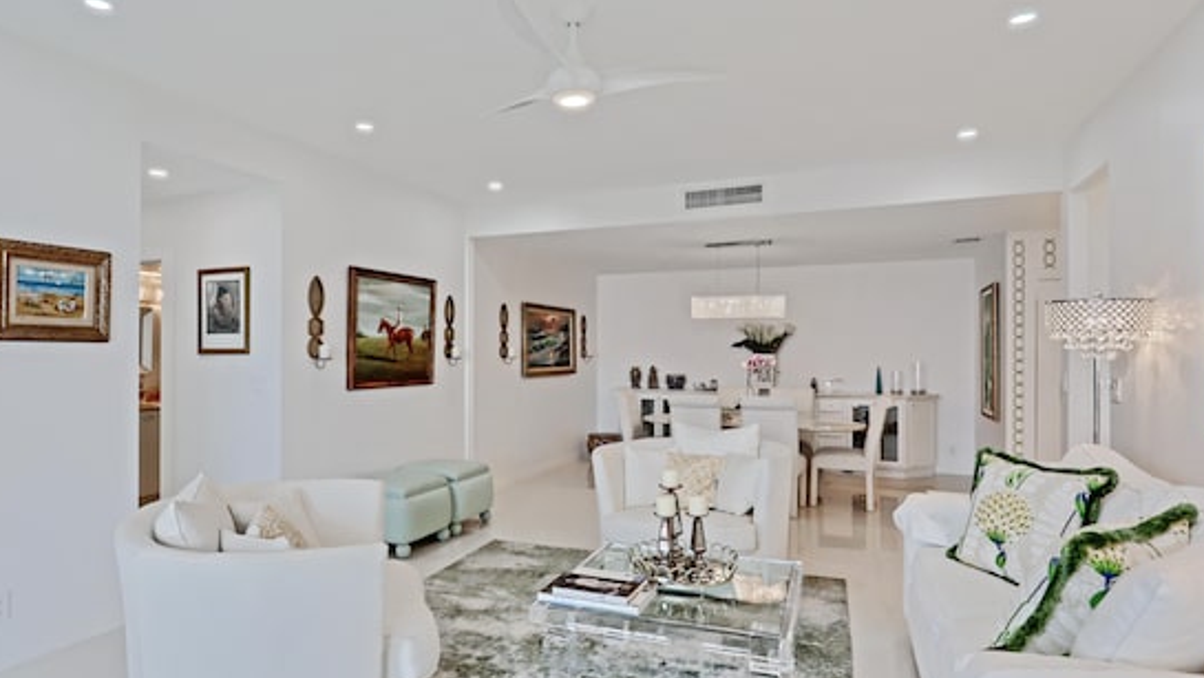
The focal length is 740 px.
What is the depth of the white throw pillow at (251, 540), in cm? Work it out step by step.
Endpoints: (220, 542), (289, 542)
Real size ≈ 21.6 cm
Size in the image = 289 - 220 = 69 px
Depth = focal length * real size / size in the image = 740 * 21.6 / 69 = 231.7 cm
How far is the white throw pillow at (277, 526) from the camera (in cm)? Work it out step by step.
Endpoints: (246, 526), (311, 544)
Real size ≈ 23.8 cm
Size in the image = sqrt((311 - 246)^2 + (544 - 526)^2) = 67 px
Depth = focal length * real size / size in the image = 740 * 23.8 / 67 = 262.9 cm
